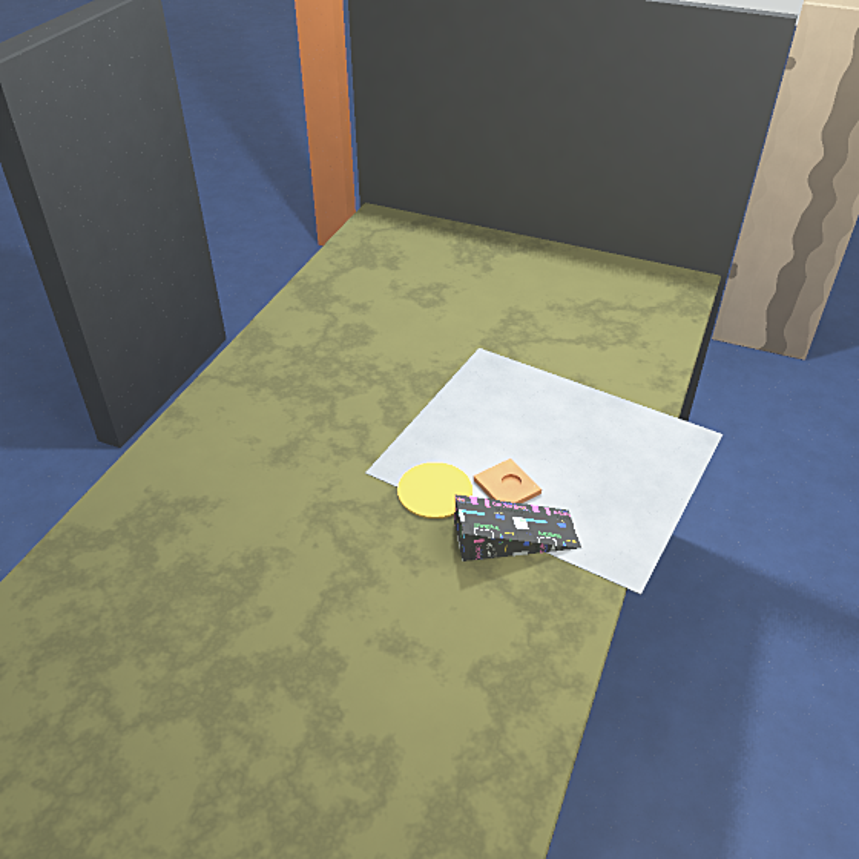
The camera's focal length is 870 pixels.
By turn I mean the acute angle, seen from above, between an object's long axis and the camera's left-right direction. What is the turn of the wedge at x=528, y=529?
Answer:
8 degrees
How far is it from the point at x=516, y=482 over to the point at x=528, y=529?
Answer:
0.104 metres
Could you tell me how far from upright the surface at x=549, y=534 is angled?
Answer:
71 degrees
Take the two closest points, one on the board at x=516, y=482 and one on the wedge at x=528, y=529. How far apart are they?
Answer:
0.007 metres
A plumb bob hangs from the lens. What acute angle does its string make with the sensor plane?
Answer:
43 degrees
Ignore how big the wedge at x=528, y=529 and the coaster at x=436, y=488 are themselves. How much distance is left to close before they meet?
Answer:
0.011 metres
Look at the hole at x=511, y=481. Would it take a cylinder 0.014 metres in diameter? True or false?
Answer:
True
